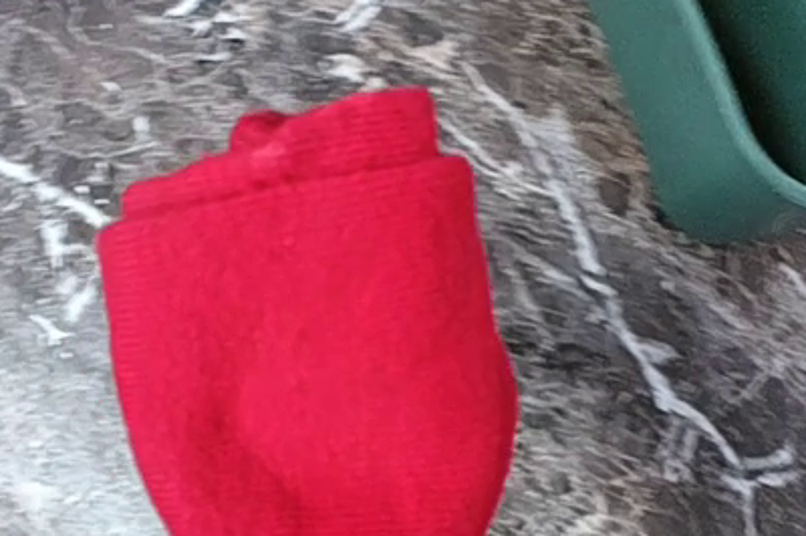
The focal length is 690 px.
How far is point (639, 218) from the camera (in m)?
0.230
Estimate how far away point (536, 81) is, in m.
0.238
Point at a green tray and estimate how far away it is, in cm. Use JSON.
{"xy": [798, 29], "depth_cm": 17.6}
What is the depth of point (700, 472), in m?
0.221
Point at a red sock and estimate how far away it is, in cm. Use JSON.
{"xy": [315, 381], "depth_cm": 5.6}
